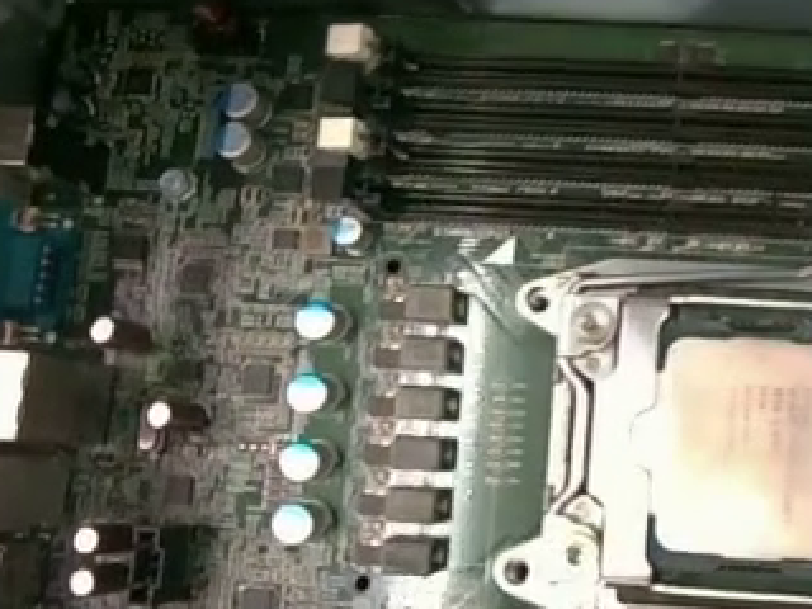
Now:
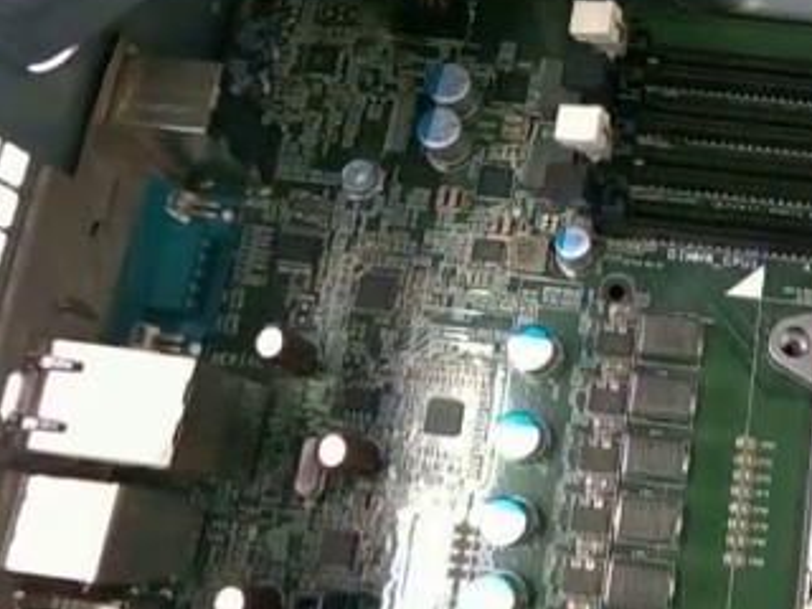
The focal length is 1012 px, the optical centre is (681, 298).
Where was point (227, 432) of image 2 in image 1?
[78, 405]
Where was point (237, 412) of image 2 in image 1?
[85, 388]
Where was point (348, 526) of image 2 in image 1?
[186, 472]
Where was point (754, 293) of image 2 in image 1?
[507, 259]
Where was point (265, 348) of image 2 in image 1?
[98, 336]
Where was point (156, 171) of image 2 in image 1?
out of view
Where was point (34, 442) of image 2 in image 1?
out of view
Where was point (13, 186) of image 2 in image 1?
out of view
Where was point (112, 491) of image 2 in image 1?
out of view
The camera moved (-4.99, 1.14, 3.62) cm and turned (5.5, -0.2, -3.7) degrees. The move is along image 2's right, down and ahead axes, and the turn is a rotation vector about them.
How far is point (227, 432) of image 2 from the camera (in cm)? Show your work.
Match in image 1: (78, 405)
Lens distortion: too large to triangulate
Estimated depth: about 16.2 cm
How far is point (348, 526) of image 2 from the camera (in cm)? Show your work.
Match in image 1: (186, 472)
Lens distortion: small
With the camera's turn undone = (186, 472) rotated by (-5.5, 0.2, 3.7) degrees = (167, 540)
Parallax in x = 167 - 348 = -181 px
Pixels from centre = 167 - 681 = -514 px
Depth = (focal length * move right - pixels from centre * move ahead) / parallax = (1012 * (-4.99) - (-514) * 3.62) / (-181) = (-5049.88 - (-1860.68)) / (-181) = -3189.2 / (-181) = 17.6 cm
